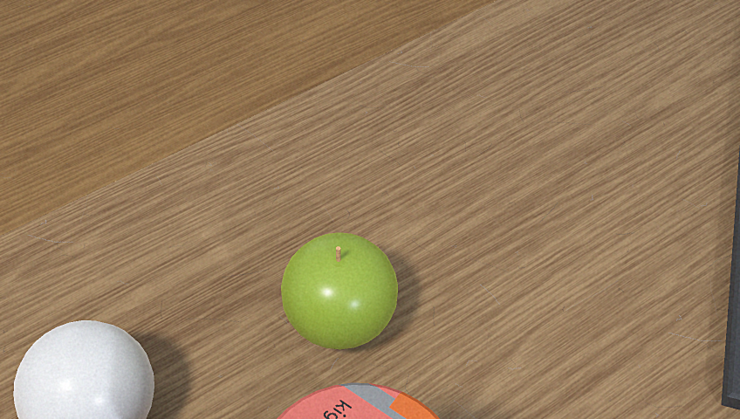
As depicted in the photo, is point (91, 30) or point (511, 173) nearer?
point (511, 173)

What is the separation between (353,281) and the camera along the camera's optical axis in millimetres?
472

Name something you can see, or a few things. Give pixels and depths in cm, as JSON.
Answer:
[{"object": "ball", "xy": [85, 374], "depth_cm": 42.9}]

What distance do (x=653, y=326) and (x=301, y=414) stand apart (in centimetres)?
25.1

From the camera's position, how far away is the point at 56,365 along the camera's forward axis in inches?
16.94

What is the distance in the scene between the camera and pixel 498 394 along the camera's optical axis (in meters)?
0.495

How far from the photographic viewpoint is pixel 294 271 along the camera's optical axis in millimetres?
484

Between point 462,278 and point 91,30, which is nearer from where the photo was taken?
point 462,278

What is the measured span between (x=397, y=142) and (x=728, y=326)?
0.231 m

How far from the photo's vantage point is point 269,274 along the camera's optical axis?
542 millimetres

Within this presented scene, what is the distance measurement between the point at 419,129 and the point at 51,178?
1098 millimetres

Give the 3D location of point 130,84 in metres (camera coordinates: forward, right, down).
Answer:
(1.694, -0.439, -0.230)

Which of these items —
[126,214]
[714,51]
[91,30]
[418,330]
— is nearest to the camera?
[418,330]

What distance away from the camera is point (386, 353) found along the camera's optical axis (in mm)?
510

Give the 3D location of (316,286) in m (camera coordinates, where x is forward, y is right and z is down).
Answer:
(0.473, -0.027, 0.039)

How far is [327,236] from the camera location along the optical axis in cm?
49.3

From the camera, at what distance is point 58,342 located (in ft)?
1.438
